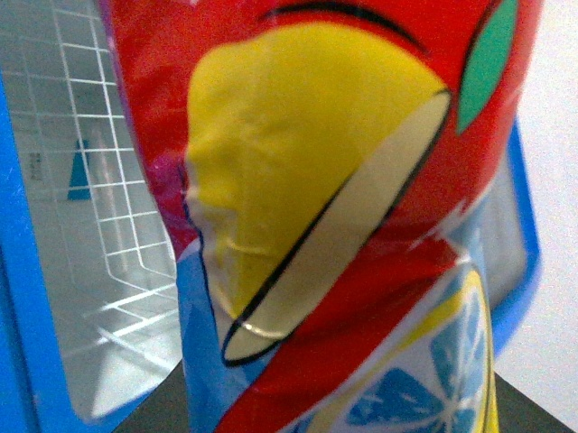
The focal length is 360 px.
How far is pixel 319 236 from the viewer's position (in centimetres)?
8.3

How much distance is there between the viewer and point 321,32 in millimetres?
82

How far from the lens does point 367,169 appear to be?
84mm

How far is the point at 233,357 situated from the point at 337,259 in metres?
0.031

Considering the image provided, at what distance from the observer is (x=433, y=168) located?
8.9 centimetres

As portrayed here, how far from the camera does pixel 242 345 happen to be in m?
0.076

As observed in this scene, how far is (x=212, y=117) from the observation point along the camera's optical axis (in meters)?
0.090

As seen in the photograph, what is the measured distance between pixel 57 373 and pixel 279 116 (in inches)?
6.18

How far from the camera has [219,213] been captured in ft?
0.300

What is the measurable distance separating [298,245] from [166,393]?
1.69 inches

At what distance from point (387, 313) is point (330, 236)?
0.021 m

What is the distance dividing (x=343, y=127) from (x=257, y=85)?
22 millimetres

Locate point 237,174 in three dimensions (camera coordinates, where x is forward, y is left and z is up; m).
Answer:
(0.088, 0.012, 0.011)

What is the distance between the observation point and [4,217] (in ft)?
0.499

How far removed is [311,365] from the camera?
0.074m

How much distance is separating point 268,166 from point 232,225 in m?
0.017

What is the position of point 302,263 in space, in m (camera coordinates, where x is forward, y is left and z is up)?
(0.082, -0.003, -0.010)

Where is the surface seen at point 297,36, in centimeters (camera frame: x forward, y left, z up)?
(8.2, -0.2, 4.2)
